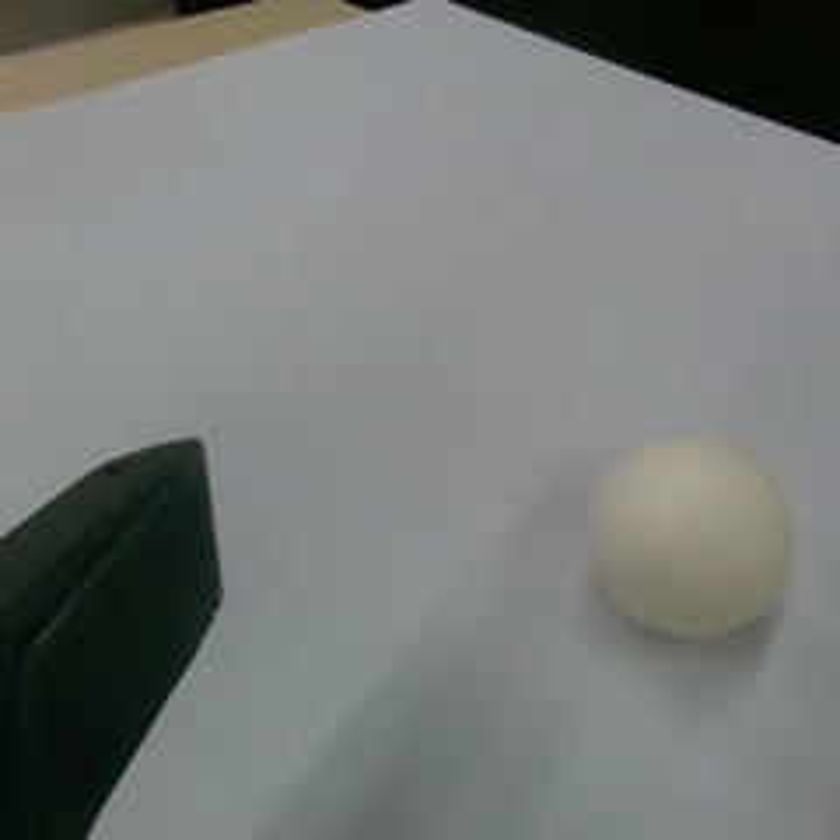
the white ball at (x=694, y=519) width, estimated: 4 cm
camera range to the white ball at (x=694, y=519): 14 cm
